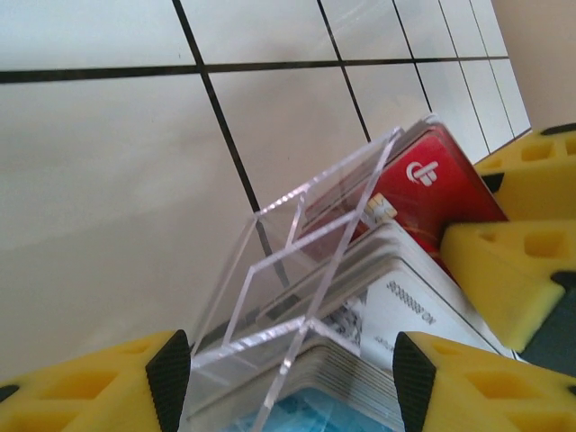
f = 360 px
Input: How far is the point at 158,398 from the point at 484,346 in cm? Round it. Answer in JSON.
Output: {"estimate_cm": 10}
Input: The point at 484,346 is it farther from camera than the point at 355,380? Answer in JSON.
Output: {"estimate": true}
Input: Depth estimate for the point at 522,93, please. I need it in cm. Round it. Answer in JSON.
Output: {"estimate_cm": 52}
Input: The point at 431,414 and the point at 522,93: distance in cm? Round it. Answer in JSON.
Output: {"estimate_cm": 59}
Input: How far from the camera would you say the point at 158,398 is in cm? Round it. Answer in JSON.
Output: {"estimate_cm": 7}
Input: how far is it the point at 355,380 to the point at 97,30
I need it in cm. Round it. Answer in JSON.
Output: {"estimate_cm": 14}
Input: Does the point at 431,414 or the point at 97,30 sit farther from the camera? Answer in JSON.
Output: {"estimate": "point at 97,30"}
